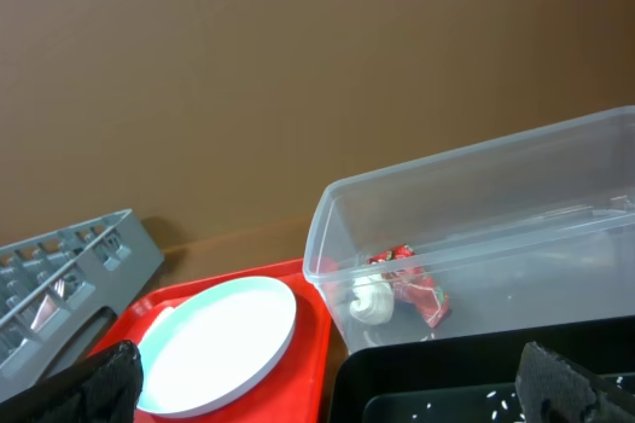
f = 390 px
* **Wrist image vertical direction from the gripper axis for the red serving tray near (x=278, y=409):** Down
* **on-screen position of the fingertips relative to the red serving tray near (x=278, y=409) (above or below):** Above
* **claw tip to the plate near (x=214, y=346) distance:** 0.36 m
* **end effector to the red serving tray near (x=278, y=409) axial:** 0.15 m
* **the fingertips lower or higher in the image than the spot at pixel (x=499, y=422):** Higher
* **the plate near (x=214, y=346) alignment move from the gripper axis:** 0.12 m to the left / 0.22 m down
